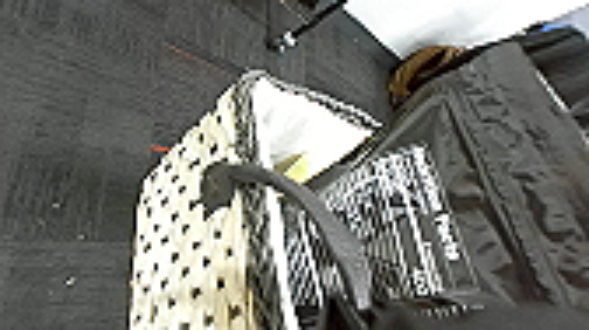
When point [387, 173] and point [134, 187] are compared by camera distance, the farther is point [134, 187].
Given point [33, 33] and point [569, 163], the farther one from the lens is point [33, 33].
Of point [22, 222] and point [401, 156], the lower depth value goes to point [401, 156].
Measured point to point, point [569, 163] and point [513, 251] are five centimetres apart.
